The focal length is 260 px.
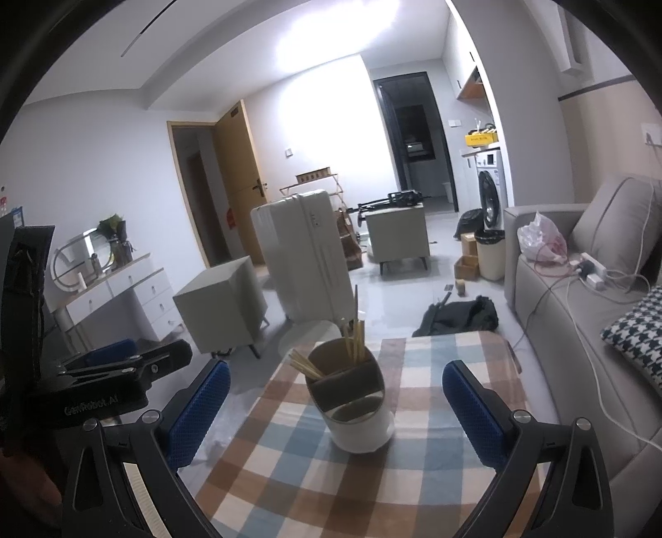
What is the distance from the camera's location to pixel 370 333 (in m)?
1.303

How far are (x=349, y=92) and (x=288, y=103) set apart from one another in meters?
0.764

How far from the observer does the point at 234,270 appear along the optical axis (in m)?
1.223

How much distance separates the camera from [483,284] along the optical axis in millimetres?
1414

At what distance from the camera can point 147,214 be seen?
1847mm

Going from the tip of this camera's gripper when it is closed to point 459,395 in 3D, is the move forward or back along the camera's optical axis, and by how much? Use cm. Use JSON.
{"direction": "back", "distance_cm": 3.1}

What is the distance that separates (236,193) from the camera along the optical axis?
9.608 feet

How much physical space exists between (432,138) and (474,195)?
1491 millimetres

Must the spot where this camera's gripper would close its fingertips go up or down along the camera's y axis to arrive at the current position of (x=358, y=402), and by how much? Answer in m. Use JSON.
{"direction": "down", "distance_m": 0.132}

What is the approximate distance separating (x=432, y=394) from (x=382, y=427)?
150 millimetres

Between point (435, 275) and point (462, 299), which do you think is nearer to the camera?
point (462, 299)

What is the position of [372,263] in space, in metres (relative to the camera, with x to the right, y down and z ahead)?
(0.301, -0.213, 2.221)

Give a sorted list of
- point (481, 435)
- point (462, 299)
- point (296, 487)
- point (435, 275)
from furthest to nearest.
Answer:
1. point (435, 275)
2. point (462, 299)
3. point (296, 487)
4. point (481, 435)

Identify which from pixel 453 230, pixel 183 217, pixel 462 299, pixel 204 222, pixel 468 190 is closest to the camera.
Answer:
pixel 462 299

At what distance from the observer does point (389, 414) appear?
379 millimetres

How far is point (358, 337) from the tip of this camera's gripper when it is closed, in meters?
0.260

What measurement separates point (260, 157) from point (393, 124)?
1.814 metres

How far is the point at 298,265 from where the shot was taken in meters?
1.117

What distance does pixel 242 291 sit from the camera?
1.250 m

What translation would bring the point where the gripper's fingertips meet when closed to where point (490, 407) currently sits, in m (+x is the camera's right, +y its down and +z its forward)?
(0.057, 0.009, -0.052)

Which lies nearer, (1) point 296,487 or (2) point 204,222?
(1) point 296,487

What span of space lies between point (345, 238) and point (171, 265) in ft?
5.605

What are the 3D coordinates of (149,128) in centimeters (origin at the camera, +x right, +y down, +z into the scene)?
(-198.6, -168.1, 172.6)

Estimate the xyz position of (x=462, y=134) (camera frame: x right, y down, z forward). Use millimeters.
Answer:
(1630, -1996, 2600)

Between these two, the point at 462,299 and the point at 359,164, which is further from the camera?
the point at 359,164

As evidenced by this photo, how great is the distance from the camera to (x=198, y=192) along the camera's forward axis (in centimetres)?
344.4

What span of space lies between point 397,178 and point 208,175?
2682mm
